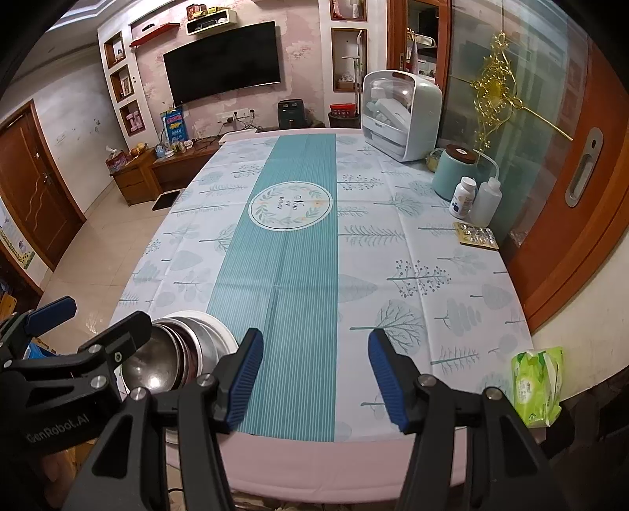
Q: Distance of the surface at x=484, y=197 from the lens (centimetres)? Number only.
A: 43.4
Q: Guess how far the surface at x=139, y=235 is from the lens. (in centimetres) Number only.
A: 167.4
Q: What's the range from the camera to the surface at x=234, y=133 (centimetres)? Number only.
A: 186.8
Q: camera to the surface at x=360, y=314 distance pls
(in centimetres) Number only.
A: 37.1
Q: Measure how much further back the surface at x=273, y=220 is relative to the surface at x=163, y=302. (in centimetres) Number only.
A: 12.6
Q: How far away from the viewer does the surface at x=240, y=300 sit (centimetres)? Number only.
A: 39.9
